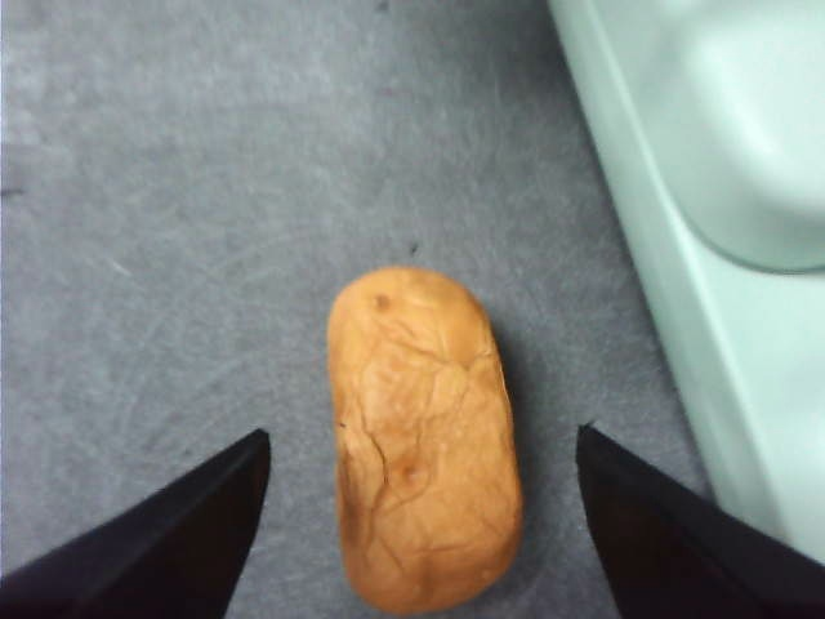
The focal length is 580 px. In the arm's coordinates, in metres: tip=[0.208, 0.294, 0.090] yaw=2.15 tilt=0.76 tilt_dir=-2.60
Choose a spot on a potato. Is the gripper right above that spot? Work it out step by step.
Potato: pixel (423, 437)
Going straight down, the gripper lands at: (422, 460)
Gap right in the image ≈ 0.000 m
Gap up in the image ≈ 0.006 m
Image right, in the arm's axes = (cos(yaw), sin(yaw)) = (cos(2.15), sin(2.15)) = (-0.547, 0.837)
Image up, in the arm's axes = (-sin(yaw), cos(yaw)) = (-0.837, -0.547)
Move = gap right × image right + gap up × image up = 0.000 × (-0.547, 0.837) + 0.006 × (-0.837, -0.547) = (-0.005, -0.003) m
New position = tip + move = (0.208, 0.294) + (-0.005, -0.003) = (0.203, 0.291) m
Length of the move = √((-0.005)² + (-0.003)²) = 0.006 m
Lined up (within 0.02 m)? 0.006 < 0.02, so yes
